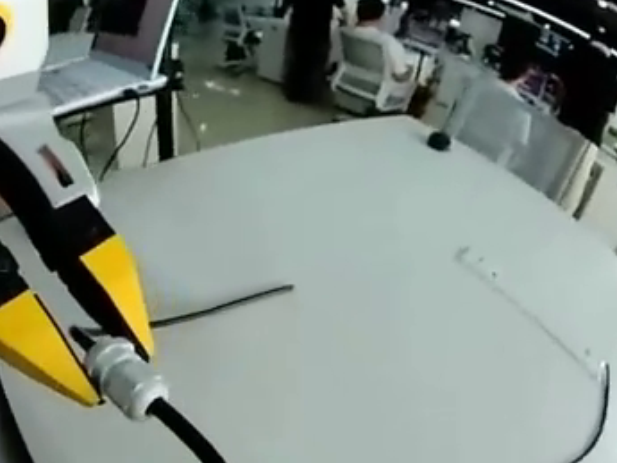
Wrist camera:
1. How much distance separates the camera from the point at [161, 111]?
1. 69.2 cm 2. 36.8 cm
1.
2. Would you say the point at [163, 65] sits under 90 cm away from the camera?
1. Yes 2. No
1.
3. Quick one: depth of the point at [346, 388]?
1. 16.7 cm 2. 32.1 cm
2.
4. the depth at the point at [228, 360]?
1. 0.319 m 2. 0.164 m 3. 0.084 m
1.
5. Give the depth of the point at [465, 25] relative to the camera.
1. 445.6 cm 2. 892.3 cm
1.
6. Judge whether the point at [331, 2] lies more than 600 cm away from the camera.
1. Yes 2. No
2.
